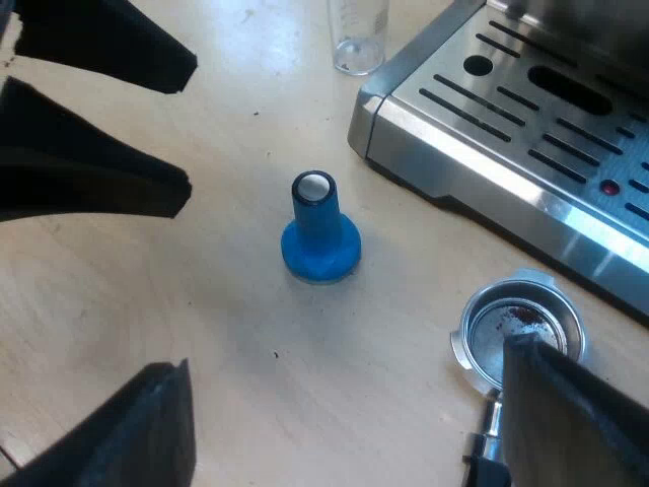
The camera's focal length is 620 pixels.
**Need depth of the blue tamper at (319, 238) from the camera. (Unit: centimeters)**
Somewhere near 36.2 cm.

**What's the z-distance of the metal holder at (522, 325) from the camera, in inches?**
Approximately 12.6 in.

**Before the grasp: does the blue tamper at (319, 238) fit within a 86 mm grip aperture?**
yep

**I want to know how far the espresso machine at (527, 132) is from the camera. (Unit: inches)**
The camera is 14.5 in from the espresso machine at (527, 132).

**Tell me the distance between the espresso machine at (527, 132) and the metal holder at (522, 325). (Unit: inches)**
Around 4.8 in, point to point.

